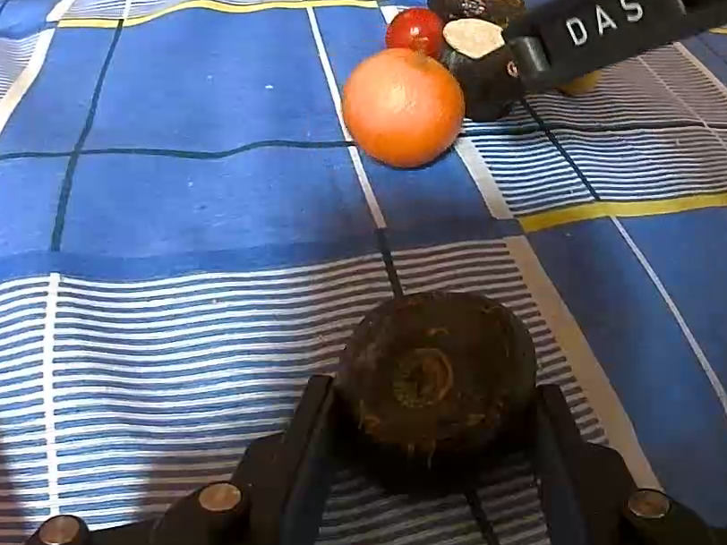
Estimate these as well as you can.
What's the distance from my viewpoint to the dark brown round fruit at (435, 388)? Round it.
11 cm
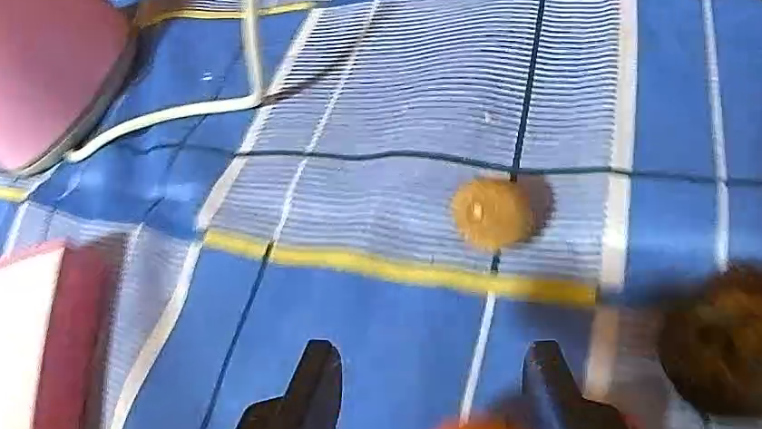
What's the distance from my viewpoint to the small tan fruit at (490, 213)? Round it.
18 cm
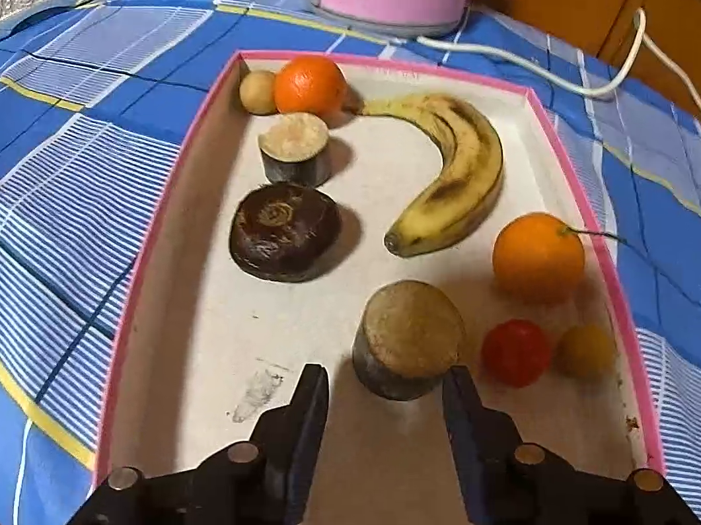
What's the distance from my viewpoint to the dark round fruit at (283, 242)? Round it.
14 cm
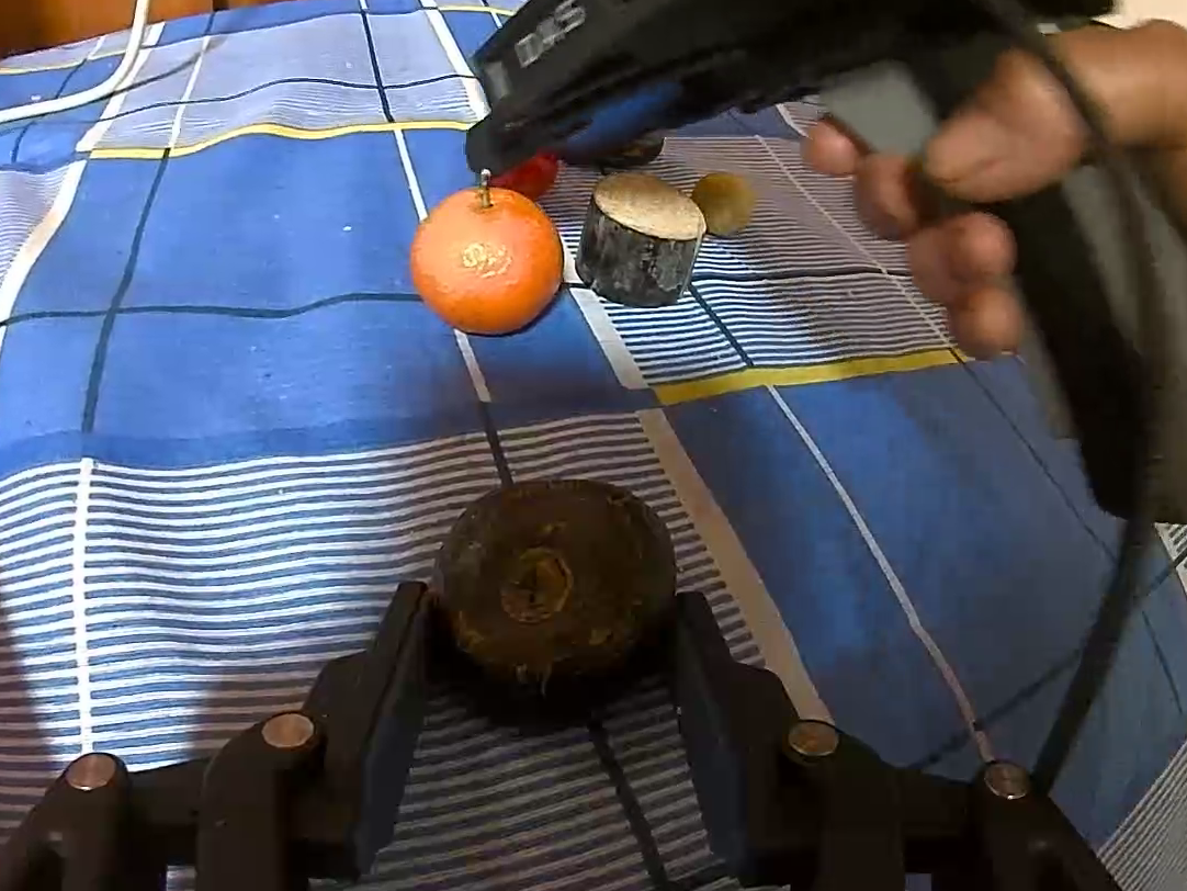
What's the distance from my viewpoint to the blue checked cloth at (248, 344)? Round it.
16 cm
